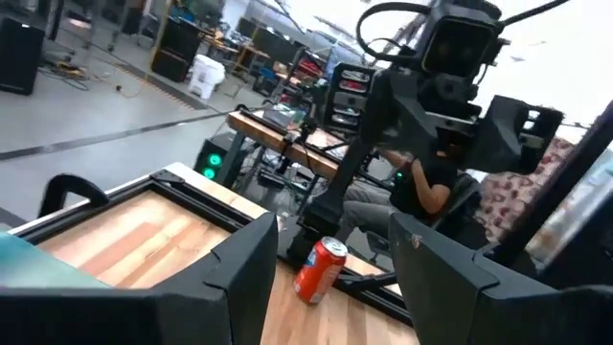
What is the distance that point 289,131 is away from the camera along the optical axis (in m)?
1.812

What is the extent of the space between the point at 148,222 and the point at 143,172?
2072 mm

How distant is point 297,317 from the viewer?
1.818 feet

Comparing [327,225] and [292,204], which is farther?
[292,204]

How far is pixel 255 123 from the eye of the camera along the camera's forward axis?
174.9 centimetres

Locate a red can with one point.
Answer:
(319, 270)

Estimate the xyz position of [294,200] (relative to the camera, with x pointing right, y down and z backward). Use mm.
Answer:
(-132, 242, -2951)

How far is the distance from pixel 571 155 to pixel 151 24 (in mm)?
6375

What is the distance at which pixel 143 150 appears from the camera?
2.704 m

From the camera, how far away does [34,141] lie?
210.0cm

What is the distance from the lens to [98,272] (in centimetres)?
44.4

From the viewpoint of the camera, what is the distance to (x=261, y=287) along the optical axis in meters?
0.081

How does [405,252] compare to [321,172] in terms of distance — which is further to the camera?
[321,172]

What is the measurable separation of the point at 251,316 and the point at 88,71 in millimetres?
4709

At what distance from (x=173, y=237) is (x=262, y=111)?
1.527 metres

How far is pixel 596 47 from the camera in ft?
11.020

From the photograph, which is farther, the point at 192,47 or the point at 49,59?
the point at 192,47

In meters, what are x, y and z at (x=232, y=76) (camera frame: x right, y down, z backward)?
(-1.367, -1.776, -5.555)
